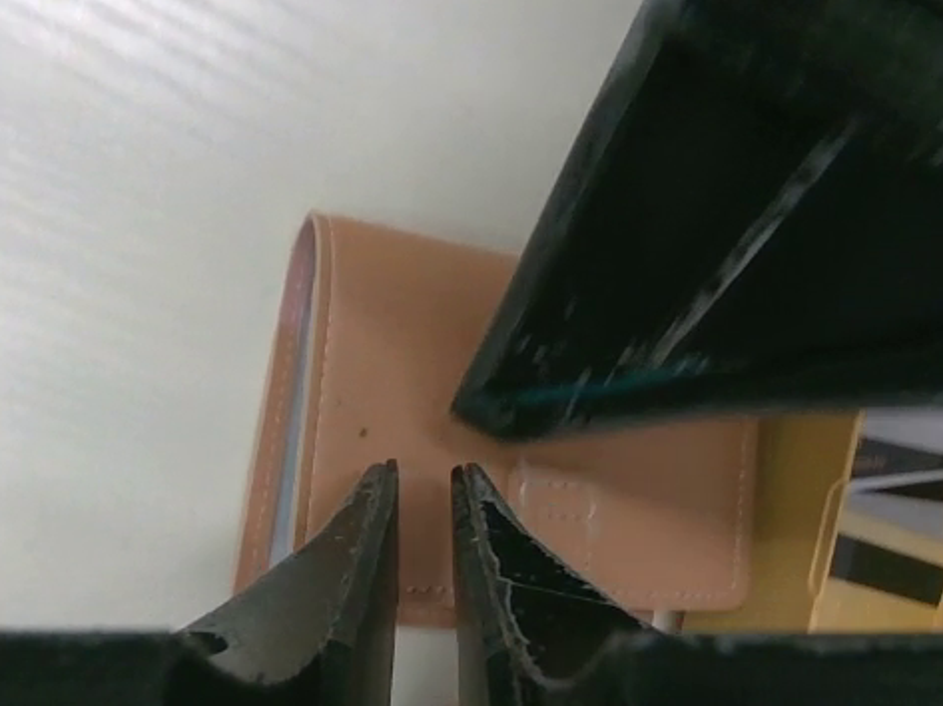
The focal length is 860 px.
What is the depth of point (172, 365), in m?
0.166
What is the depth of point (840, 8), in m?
0.077
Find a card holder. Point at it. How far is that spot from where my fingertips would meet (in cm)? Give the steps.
Where the fingertips would meet: pixel (423, 479), depth: about 15.0 cm
Card holder: pixel (632, 499), depth: about 17.7 cm
Forward = object depth - fingertip depth = 17.7 - 15.0 = 2.7 cm
Right of the fingertips: about 4.3 cm
Down from the fingertips: about 0.7 cm
Total distance = sqrt(forward^2 + right^2 + down^2) = sqrt(2.7^2 + 4.3^2 + 0.7^2) = 5.1 cm
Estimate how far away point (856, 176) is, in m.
0.095
